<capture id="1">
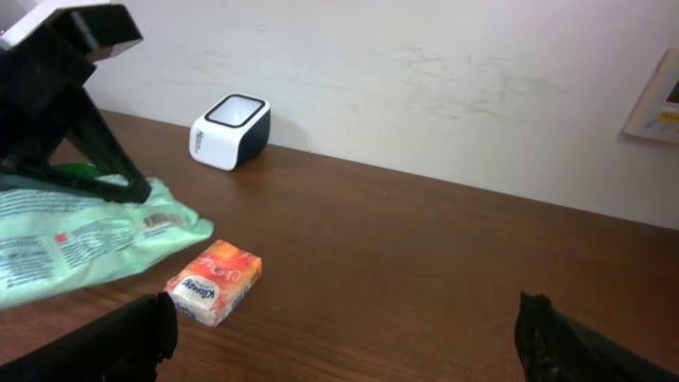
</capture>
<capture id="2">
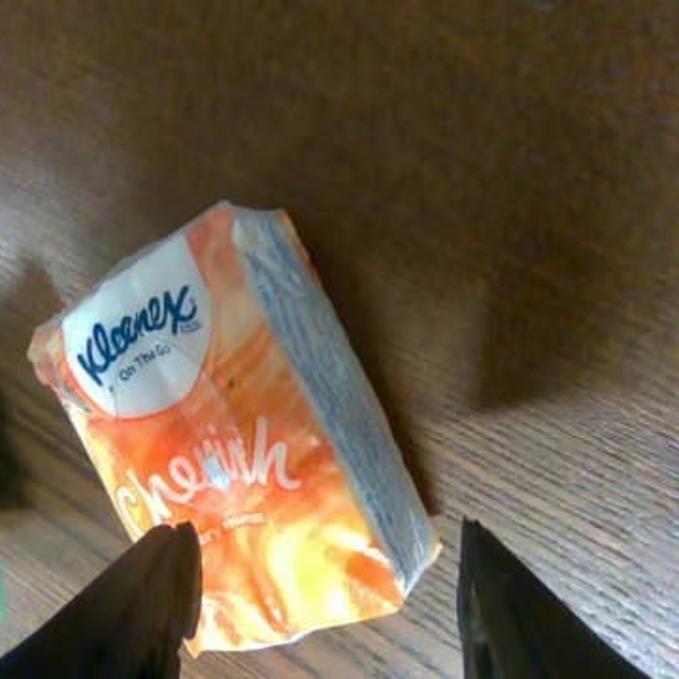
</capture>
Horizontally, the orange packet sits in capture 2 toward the left.
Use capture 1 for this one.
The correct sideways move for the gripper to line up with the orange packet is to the left.
